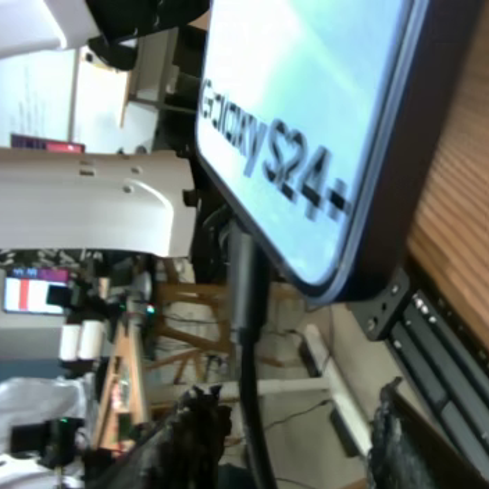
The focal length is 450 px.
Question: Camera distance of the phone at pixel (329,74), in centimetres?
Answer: It's about 5.3 cm away.

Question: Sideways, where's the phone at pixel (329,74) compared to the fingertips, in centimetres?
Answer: I'd say 0.3 cm right.

